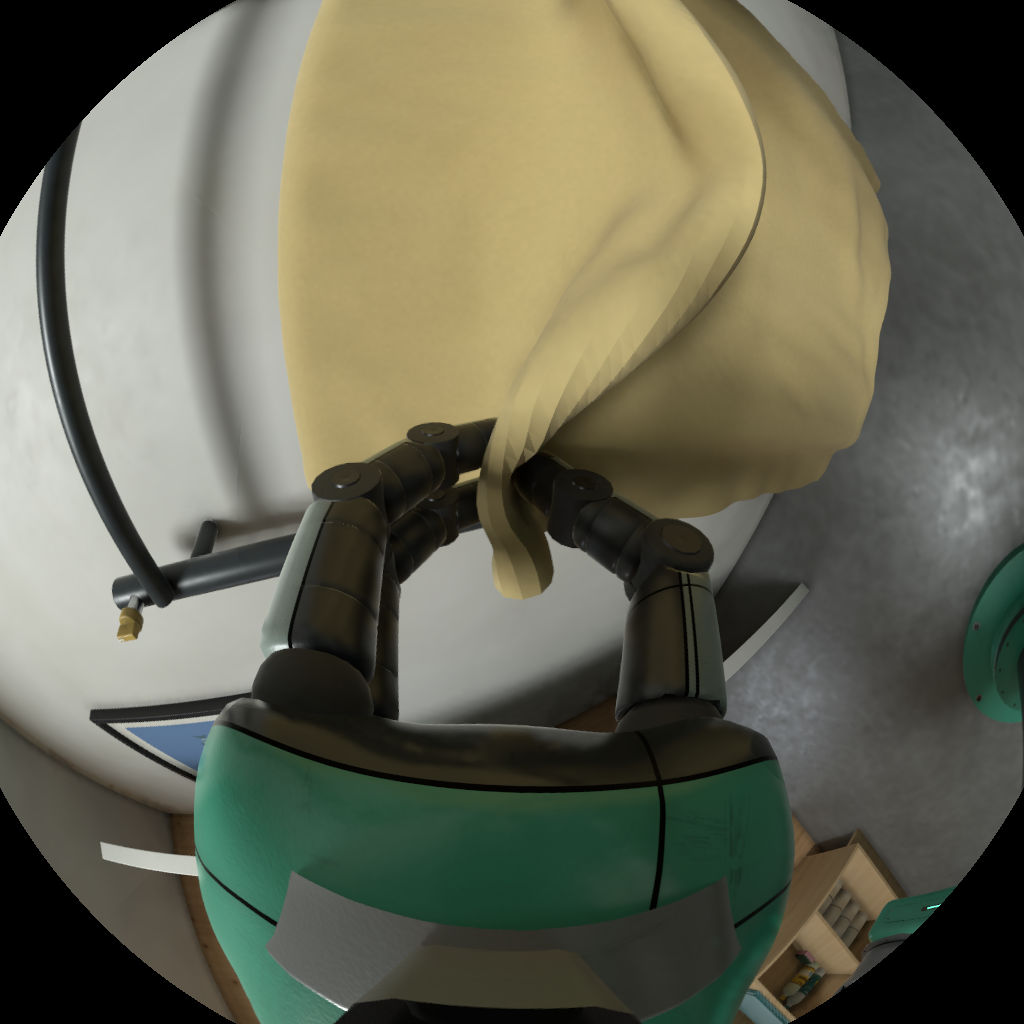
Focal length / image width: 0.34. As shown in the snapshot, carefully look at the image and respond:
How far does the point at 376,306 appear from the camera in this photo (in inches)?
5.78

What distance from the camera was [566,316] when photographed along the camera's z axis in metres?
0.088

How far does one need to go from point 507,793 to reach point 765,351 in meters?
0.247

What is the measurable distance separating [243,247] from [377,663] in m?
0.298

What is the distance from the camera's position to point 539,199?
0.123 meters

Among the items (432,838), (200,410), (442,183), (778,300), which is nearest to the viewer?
(432,838)

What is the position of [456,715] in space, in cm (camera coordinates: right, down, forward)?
(-13.6, 50.0, 75.5)

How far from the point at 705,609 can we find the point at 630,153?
6.78 inches

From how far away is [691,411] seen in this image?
6.00 inches

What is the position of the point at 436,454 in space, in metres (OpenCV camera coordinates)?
(-0.021, -0.016, 0.095)

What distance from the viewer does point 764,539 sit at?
1013mm

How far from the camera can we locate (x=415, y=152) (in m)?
0.100

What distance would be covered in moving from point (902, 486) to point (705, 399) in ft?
3.416

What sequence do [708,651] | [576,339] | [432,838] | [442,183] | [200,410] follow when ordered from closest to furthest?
[432,838] < [708,651] < [576,339] < [442,183] < [200,410]

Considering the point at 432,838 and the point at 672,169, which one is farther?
the point at 672,169

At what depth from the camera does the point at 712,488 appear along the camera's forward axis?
19.1 cm

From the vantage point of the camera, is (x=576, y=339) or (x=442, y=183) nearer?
(x=576, y=339)

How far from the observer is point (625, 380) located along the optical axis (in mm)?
140

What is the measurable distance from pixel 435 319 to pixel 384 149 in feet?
0.331

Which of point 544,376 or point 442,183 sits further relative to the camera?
point 442,183

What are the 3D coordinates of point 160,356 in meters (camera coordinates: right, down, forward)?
(-0.281, -0.124, 0.158)

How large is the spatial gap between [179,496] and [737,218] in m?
0.415

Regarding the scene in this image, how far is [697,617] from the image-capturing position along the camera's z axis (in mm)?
62
